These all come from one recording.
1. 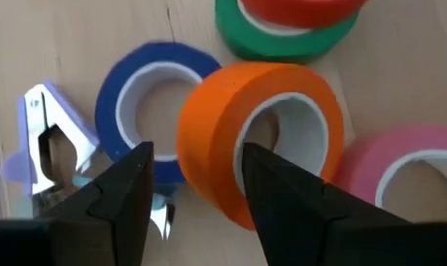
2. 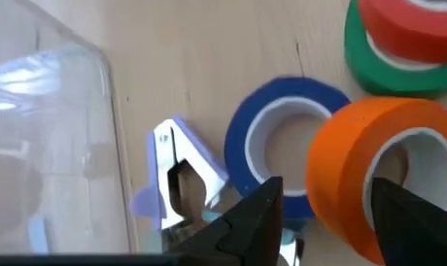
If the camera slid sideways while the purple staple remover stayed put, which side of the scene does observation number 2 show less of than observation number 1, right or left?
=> Right
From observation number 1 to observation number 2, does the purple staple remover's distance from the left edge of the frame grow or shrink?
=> Grow
